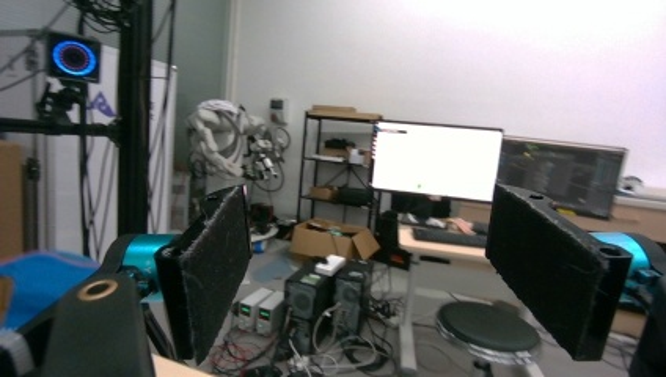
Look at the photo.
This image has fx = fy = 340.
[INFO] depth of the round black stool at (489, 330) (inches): 42.4
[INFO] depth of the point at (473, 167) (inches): 65.1
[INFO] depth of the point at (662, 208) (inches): 79.7
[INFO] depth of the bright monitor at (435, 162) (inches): 66.6
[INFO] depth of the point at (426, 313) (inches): 84.6
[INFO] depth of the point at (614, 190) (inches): 58.9
